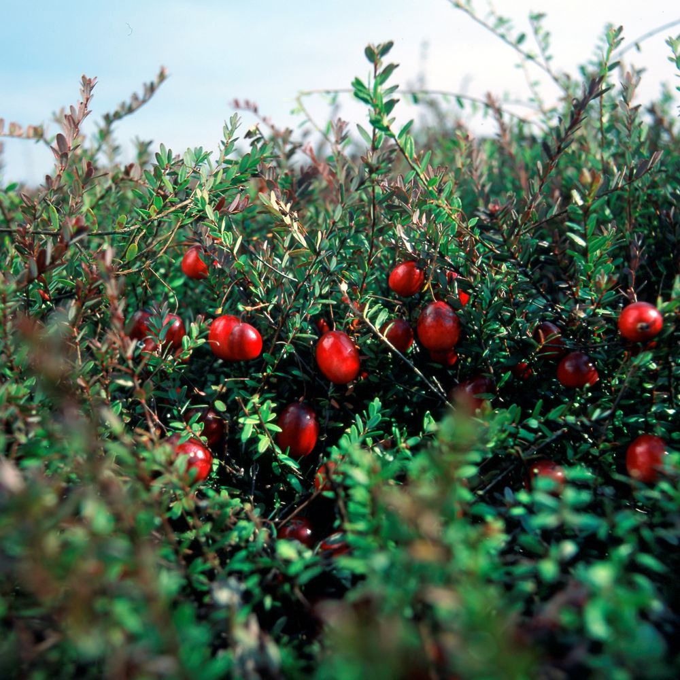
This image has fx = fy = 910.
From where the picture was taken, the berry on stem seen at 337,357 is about 30 centimeters away.
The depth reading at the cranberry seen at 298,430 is 30 centimeters.
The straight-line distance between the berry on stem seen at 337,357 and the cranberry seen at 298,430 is 3 centimeters.
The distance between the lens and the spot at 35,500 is 20 centimeters.
